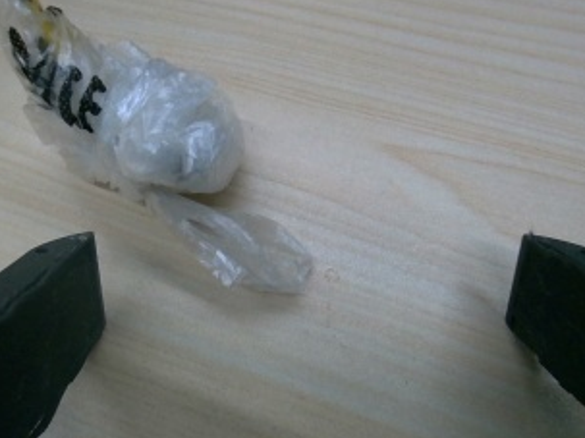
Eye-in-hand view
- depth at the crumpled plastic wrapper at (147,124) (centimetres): 8.4
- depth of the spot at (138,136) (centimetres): 8.3
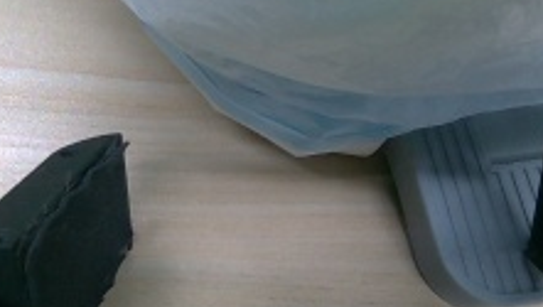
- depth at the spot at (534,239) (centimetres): 8.9
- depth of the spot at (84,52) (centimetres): 12.1
